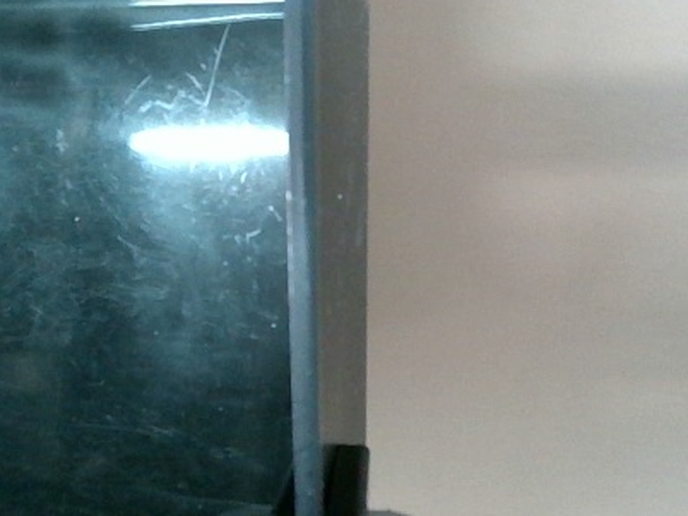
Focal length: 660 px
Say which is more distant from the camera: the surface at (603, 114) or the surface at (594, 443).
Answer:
the surface at (594, 443)
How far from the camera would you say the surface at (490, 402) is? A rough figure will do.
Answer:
~29 centimetres
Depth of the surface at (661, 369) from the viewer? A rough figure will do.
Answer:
~28 centimetres
